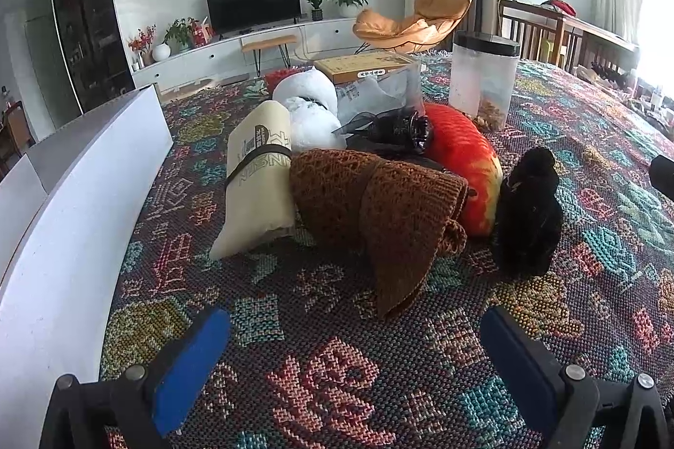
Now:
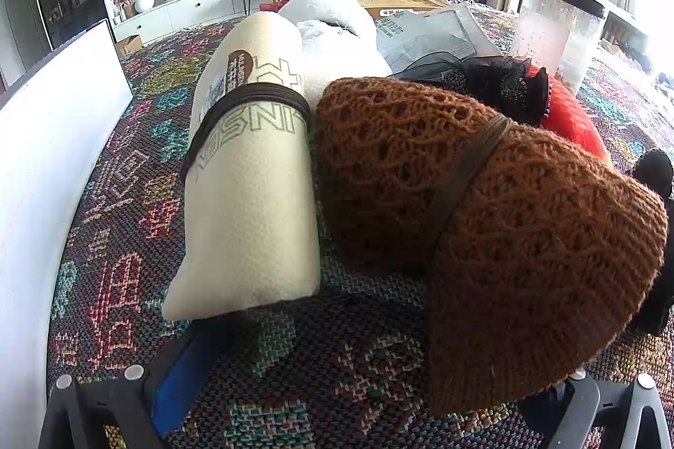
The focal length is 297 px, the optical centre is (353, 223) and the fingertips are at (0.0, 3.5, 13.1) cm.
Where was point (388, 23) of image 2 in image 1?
[352, 89]
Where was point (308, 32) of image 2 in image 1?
[291, 106]
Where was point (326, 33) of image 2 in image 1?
[302, 106]
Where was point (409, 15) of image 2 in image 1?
[369, 80]
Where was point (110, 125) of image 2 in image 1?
[160, 161]
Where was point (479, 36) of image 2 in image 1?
[415, 90]
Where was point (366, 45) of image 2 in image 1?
[325, 111]
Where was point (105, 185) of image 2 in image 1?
[162, 199]
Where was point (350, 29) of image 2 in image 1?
[318, 102]
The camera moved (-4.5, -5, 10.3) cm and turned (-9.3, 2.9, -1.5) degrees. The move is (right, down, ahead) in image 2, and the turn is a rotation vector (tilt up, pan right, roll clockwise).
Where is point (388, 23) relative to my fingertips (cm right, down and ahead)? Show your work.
Same point in image 1: (352, 89)
Lens distortion: too large to triangulate
Depth by eye ~ 22.9 cm
Right of the camera ~ 3.2 cm
Down from the camera ~ -18.6 cm
From the fingertips = (right, down, depth) - fingertips = (3.2, -18.6, 22.9) - (0.0, 3.5, 13.1) = (3.2, -22.1, 9.8) cm
Between the fingers? no
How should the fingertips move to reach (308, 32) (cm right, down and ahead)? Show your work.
Same point in image 1: (291, 106)
Lens distortion: large, but it has little effect on this depth
Corrected for the turn = (291, 106) rotated by (9.3, -2.9, 1.5) degrees = (273, 42)
Parallax in x = 273 - 308 = -35 px
Pixels from centre = 273 - 353 = -80 px
Depth = (focal length * move right - pixels from centre * move ahead) / parallax = (297 * (-4.5) - (-80) * 10.3) / (-35) = (-1336.5 - (-824)) / (-35) = -512.5 / (-35) = 14.6 cm
Right of the camera ~ -2.7 cm
Down from the camera ~ -11.1 cm
From the fingertips = (right, down, depth) - fingertips = (-2.7, -11.1, 14.6) - (0.0, 3.5, 13.1) = (-2.7, -14.6, 1.5) cm
Between the fingers? no
